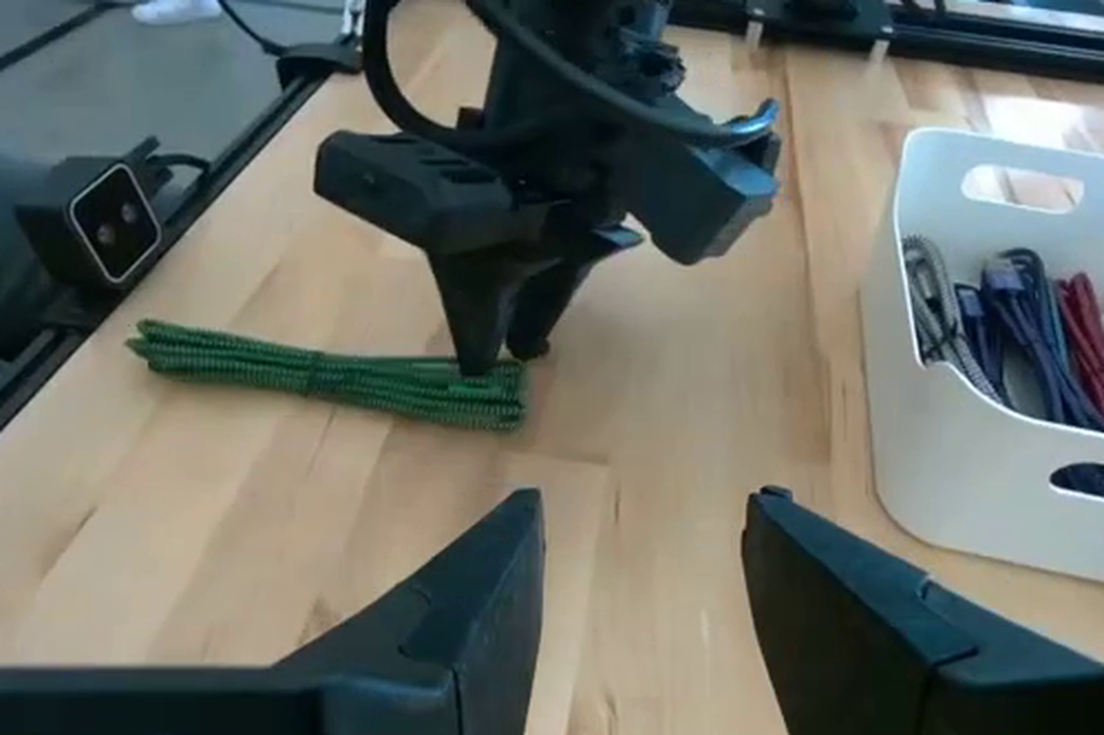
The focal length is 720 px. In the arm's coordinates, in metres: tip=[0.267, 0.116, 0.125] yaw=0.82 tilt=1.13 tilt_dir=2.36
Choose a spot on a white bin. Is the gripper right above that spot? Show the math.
White bin: pixel (1032, 510)
Spot straight below the gripper: below the image
Offset right in the image ≈ 0.152 m
Offset up in the image ≈ 0.080 m
Image right, in the arm's axes = (cos(yaw), sin(yaw)) = (cos(0.82), sin(0.82)) = (0.682, 0.731)
Image up, in the arm's axes = (-sin(yaw), cos(yaw)) = (-0.731, 0.682)
Move = offset right · image right + offset up · image up = 0.152 · (0.682, 0.731) + 0.080 · (-0.731, 0.682) = (0.045, 0.166) m
Target = tip + move = (0.267, 0.116) + (0.045, 0.166) = (0.312, 0.282) m
Distance to move = √(0.045² + 0.166²) = 0.172 m
Lined up (within 0.02 m)? 0.172 ≥ 0.02, so no
